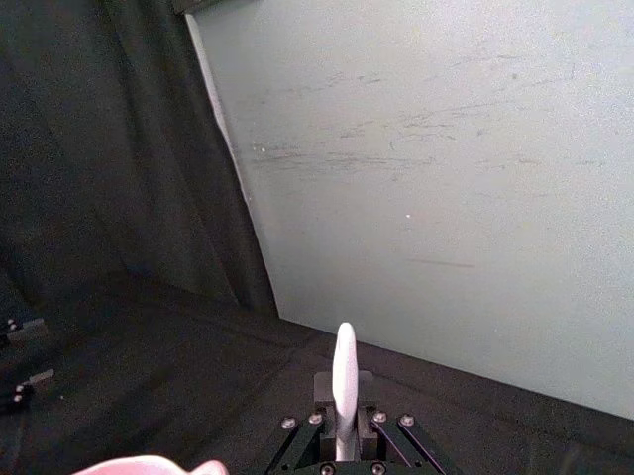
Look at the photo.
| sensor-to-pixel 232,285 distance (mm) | 1005 |
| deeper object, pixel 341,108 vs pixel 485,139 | pixel 341,108 |
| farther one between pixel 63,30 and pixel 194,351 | pixel 63,30 |
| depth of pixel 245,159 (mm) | 905 |
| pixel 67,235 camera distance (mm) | 798 |
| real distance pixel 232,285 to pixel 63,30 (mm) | 634 |
